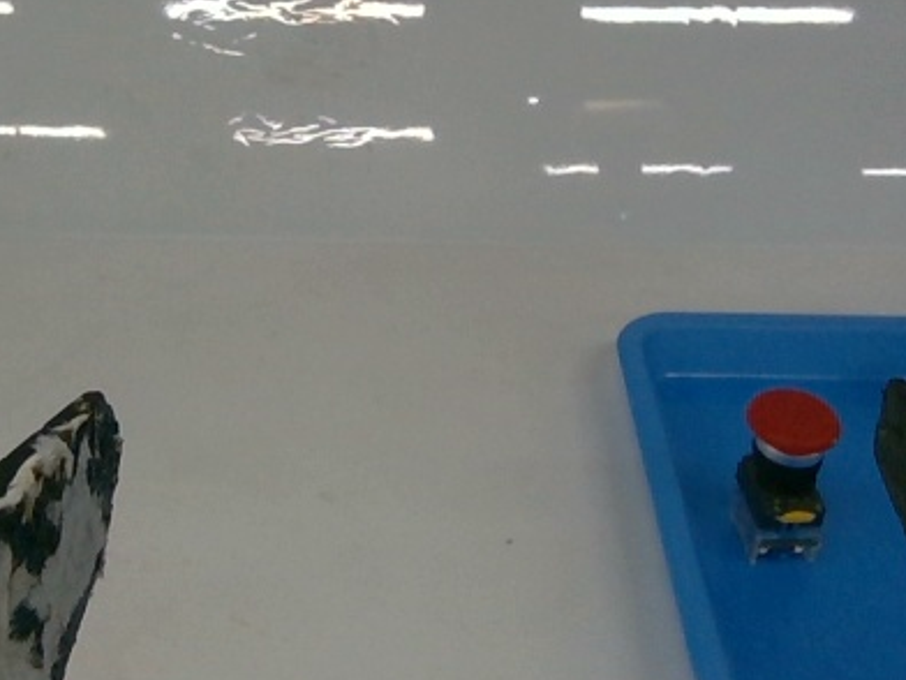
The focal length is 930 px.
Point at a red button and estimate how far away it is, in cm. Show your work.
Location: (798, 422)
Endpoints: (747, 423), (837, 423)
Apparent size = 837 - 747 = 90 px
Real size ~ 3.8 cm
Depth = focal length * real size / apparent size = 930 * 3.8 / 90 = 39.3 cm
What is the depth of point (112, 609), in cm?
41.1
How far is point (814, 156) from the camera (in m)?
0.678
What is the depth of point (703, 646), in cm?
35.2
